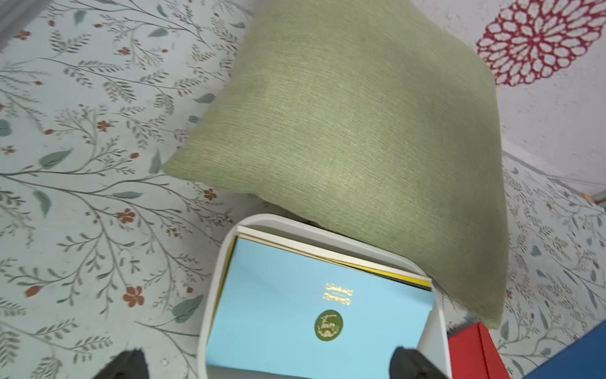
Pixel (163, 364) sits 9.9 inches from the camera.
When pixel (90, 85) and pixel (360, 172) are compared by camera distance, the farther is pixel (90, 85).
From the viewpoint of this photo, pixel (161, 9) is 16.8 inches away.
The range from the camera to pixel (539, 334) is 18.5 inches.
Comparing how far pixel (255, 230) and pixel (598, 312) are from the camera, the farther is pixel (598, 312).
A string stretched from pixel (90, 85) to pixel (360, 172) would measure 12.6 inches.
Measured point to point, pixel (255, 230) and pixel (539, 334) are 18.6 inches apart.
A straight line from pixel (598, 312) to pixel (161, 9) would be 33.6 inches long.
